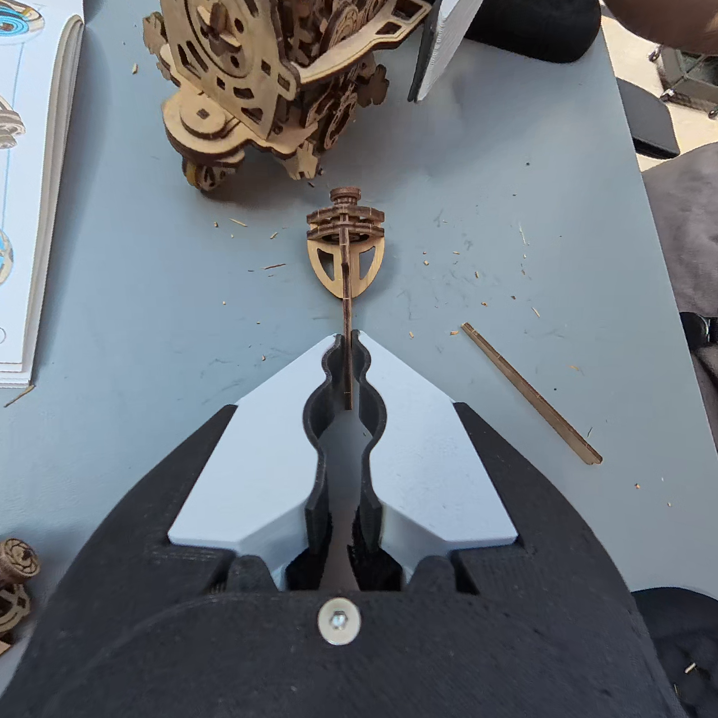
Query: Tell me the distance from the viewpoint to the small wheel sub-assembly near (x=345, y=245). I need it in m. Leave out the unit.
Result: 0.145
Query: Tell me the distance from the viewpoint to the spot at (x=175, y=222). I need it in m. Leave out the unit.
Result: 0.147
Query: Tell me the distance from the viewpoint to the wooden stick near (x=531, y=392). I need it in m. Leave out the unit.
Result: 0.179
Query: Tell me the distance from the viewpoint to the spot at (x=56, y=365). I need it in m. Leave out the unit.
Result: 0.122
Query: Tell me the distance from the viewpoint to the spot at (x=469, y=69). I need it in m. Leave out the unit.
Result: 0.228
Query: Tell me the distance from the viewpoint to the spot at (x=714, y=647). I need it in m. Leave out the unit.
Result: 0.160
